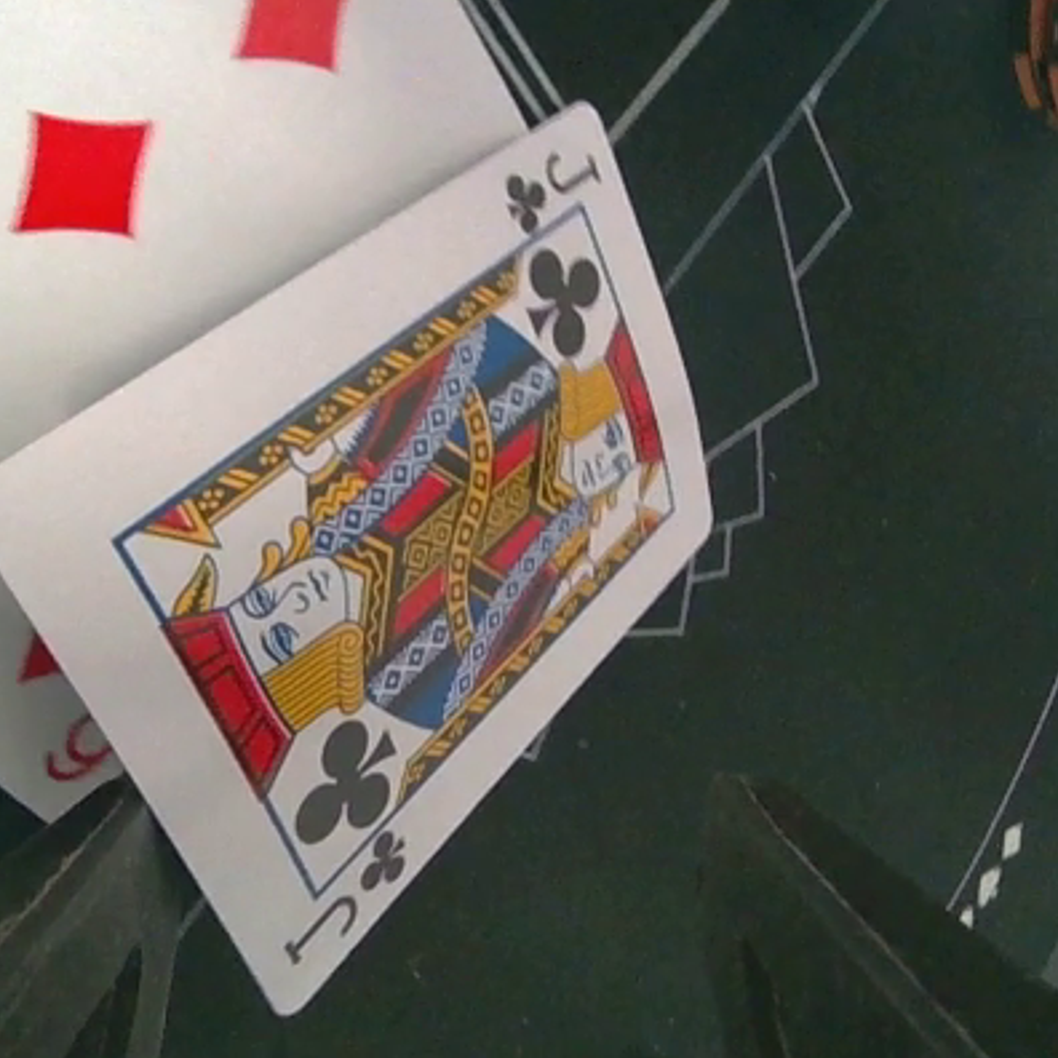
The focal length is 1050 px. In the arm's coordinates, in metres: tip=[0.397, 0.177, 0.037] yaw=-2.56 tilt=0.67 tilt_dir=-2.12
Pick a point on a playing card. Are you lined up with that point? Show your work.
Playing card: at (329, 557)
Spot straight below the gripper: (364, 772)
Error right in the image ≈ -0.003 m
Error up in the image ≈ 0.023 m
Image right, in the arm's axes = (cos(yaw), sin(yaw)) = (cos(-2.56), sin(-2.56)) = (-0.836, -0.549)
Image up, in the arm's axes = (-sin(yaw), cos(yaw)) = (0.549, -0.836)
Move = error right * image right + error up * image up = -0.003 * (-0.836, -0.549) + 0.023 * (0.549, -0.836) = (0.015, -0.018) m
Target = tip + move = (0.397, 0.177) + (0.015, -0.018) = (0.412, 0.159) m
Distance to move = sqrt(0.015^2 + (-0.018)^2) = 0.023 m
Lined up (within 0.02 m)? 0.023 >= 0.02, so no
